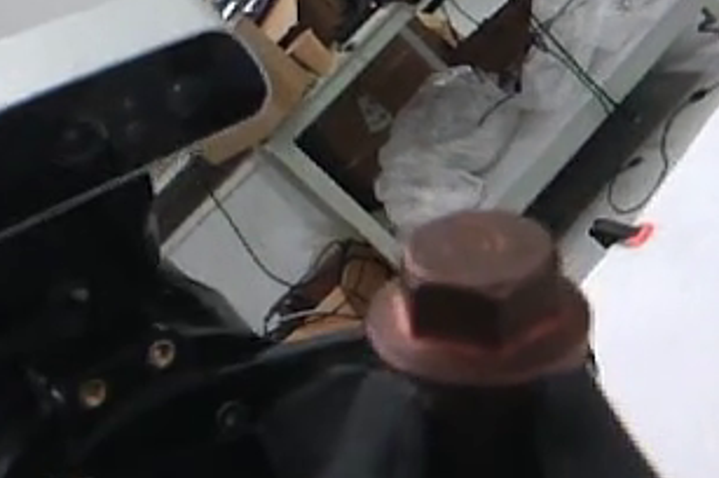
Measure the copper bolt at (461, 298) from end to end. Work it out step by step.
True size ≈ 1.9 cm
Edge pixels: (375, 298), (584, 298)
Apparent size = 584 − 375 = 209 px
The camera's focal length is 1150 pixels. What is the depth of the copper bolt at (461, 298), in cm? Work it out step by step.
Distance = focal length × true size ÷ apparent size = 1150 × 1.9 ÷ 209 = 10.5 cm
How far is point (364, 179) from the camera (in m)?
2.842
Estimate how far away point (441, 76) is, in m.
2.876
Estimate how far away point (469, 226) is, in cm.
10.4
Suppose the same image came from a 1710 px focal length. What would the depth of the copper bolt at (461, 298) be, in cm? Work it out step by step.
Distance = focal length × true size ÷ apparent size = 1710 × 1.9 ÷ 209 = 15.5 cm
